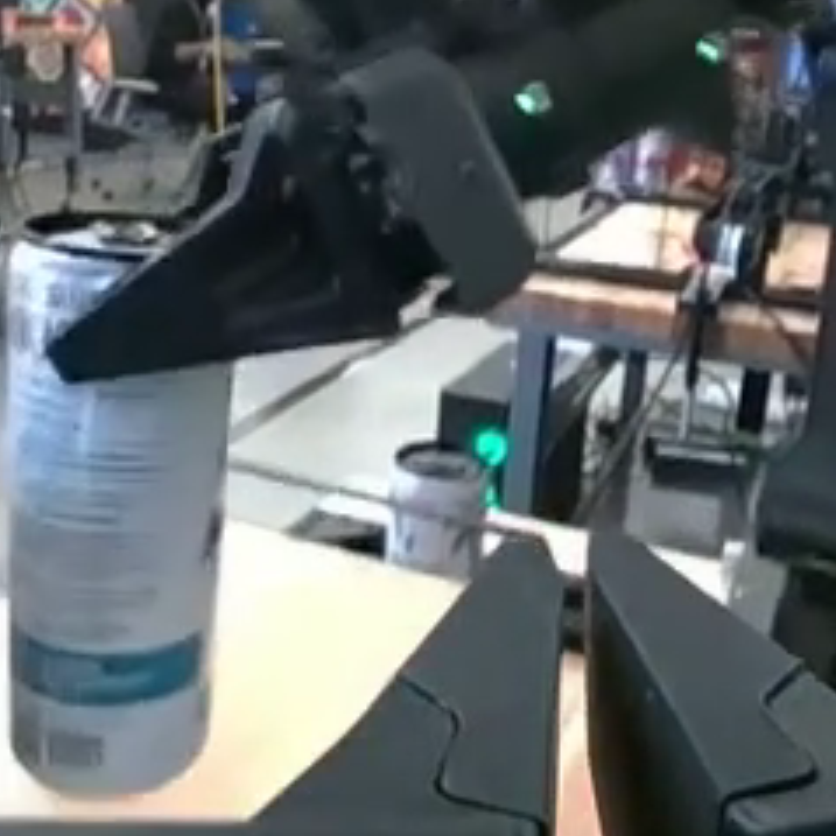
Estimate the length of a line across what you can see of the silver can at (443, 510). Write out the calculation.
Actual size ~ 5.2 cm
Endpoints: (392, 505), (483, 514)
Size in pixels = sqrt((483 - 392)**2 + (514 - 505)**2) = 91 px
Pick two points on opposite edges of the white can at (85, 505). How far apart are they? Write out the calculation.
Actual size ~ 5.6 cm
Endpoints: (8, 505), (222, 505)
Size in pixels = 222 - 8 = 214 px
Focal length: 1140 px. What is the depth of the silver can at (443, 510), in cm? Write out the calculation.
Depth = focal length * actual size / size in pixels = 1140 * 5.2 / 91 = 65.1 cm
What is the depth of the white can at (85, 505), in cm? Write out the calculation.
Depth = focal length * actual size / size in pixels = 1140 * 5.6 / 214 = 29.8 cm
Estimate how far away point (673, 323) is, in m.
1.751
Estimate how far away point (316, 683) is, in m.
0.450
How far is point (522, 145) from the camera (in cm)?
31.2
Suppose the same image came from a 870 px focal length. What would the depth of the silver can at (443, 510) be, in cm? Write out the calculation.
Depth = focal length * actual size / size in pixels = 870 * 5.2 / 91 = 49.7 cm
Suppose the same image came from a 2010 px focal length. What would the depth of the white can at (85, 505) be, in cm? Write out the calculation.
Depth = focal length * actual size / size in pixels = 2010 * 5.6 / 214 = 52.6 cm
